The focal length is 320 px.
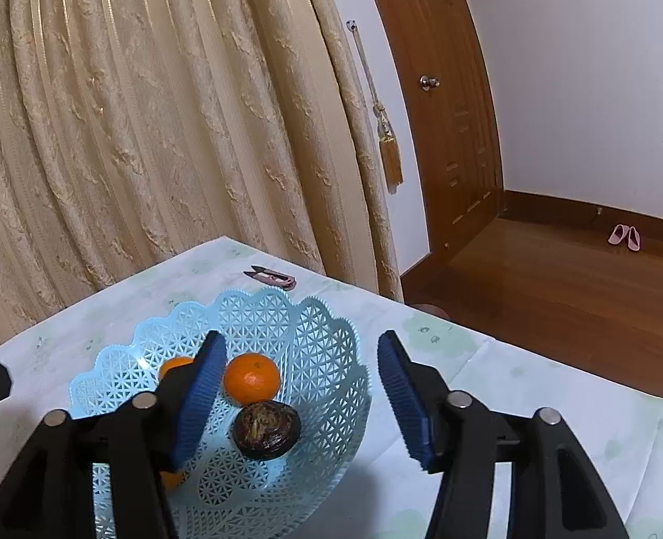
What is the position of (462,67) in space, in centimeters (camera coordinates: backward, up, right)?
(-148.5, 114.2, 78.7)

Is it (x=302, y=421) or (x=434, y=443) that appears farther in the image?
(x=302, y=421)

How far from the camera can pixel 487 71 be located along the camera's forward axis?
1.695 metres

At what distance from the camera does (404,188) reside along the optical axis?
1.322 m

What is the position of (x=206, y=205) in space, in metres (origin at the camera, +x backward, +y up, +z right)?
(-0.782, 0.166, -0.323)

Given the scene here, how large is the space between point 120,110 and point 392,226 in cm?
107.2

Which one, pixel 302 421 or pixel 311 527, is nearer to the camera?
pixel 311 527

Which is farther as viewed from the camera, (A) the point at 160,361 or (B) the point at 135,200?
(B) the point at 135,200

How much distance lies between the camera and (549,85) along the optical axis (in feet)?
4.688

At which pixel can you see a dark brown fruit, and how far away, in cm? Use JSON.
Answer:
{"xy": [267, 431], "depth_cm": 16.2}

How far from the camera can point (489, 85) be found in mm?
1740

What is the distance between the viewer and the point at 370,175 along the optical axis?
0.923 meters

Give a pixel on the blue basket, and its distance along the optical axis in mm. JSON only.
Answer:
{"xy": [334, 333], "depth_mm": 197}

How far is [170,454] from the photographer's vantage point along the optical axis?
0.194 feet

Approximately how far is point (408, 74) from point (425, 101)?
16.4 centimetres

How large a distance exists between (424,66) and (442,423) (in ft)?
5.298

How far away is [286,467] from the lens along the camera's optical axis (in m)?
0.159

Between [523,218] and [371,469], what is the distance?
7.721 ft

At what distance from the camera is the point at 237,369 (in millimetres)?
198
